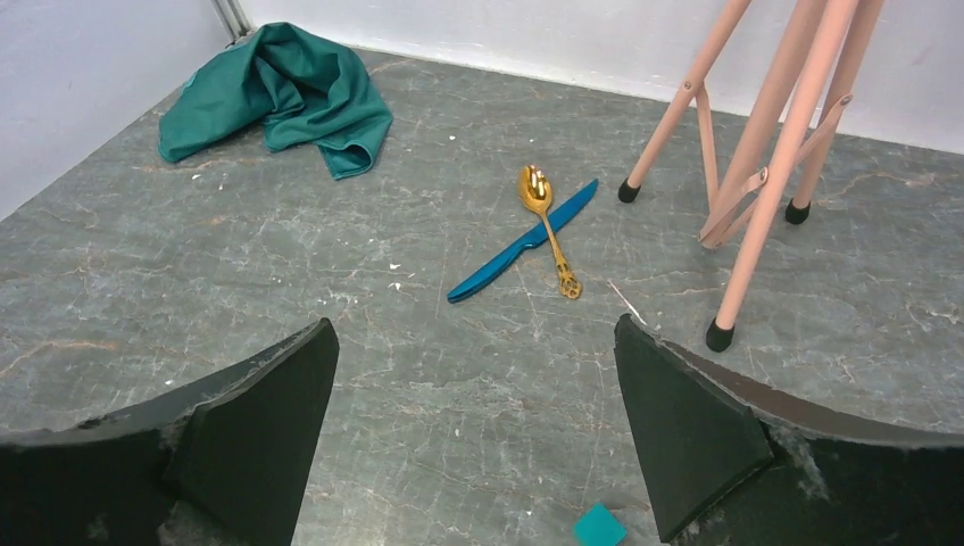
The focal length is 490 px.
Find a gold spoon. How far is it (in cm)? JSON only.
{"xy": [533, 182], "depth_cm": 51.4}
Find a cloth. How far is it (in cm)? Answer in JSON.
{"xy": [289, 82], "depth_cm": 61.6}
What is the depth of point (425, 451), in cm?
38.1
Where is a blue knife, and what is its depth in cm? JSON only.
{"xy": [567, 211], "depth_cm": 51.0}
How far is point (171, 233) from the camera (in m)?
0.553
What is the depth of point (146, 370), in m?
0.449
